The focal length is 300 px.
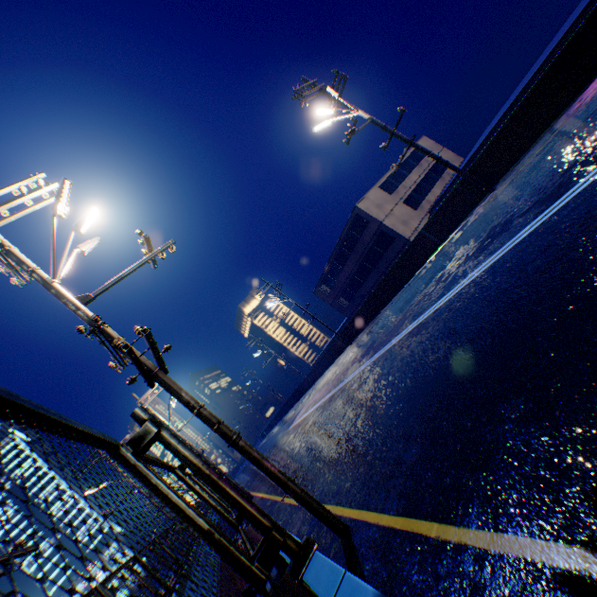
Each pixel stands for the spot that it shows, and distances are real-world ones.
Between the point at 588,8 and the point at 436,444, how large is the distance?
907 inches

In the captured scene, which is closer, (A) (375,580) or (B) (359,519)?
(A) (375,580)

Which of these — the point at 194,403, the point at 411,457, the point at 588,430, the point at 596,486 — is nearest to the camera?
the point at 596,486

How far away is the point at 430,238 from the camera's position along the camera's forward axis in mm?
15812

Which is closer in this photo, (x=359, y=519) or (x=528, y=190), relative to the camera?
(x=359, y=519)

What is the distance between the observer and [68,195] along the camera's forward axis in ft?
19.7

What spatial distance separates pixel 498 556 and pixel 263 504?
517 inches

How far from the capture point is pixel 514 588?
2.00 meters

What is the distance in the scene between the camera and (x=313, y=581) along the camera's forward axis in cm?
141

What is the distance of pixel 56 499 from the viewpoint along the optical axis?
216 ft

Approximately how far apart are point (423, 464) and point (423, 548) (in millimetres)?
1096

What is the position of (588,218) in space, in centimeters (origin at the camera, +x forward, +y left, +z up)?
(424, -409, 113)

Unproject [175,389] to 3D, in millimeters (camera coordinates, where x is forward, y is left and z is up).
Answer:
(5161, 2089, -1549)

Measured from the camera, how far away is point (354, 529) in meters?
4.47

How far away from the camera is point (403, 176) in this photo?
35.8 meters

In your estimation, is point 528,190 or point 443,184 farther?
point 443,184

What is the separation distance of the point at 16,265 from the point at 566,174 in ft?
37.2

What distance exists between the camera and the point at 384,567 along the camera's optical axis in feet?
10.9

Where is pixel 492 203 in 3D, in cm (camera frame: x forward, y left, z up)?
(1091, -702, 341)

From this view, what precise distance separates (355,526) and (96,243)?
7.97m

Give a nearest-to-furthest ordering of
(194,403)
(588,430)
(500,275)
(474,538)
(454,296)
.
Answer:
(588,430) < (474,538) < (194,403) < (500,275) < (454,296)

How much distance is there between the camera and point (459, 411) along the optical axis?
400 centimetres

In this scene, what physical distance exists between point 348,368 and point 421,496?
44.8 feet
